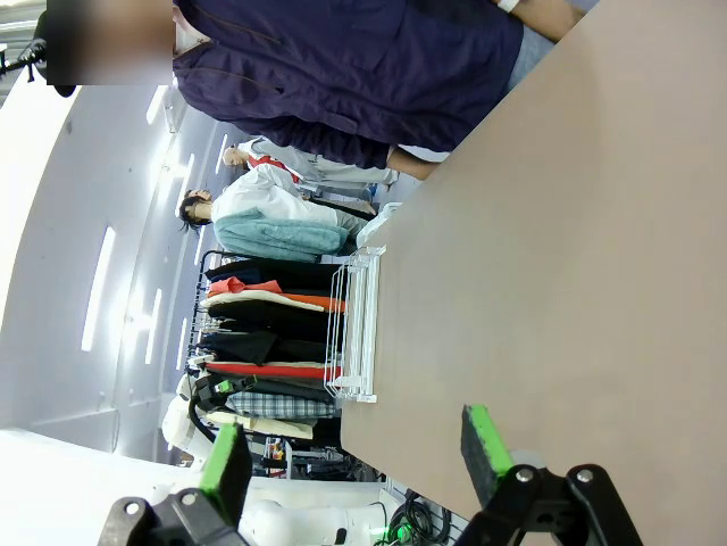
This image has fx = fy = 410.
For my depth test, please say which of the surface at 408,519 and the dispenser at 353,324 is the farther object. The dispenser at 353,324 sits farther back.
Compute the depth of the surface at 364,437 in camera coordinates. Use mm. Close to 1014 mm.
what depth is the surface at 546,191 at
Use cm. 46.1 cm from the camera.
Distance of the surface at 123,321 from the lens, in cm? Estimated at 374.8 cm.
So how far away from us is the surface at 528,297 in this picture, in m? The surface at 528,297 sits about 0.473 m away.
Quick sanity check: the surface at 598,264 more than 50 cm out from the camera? no
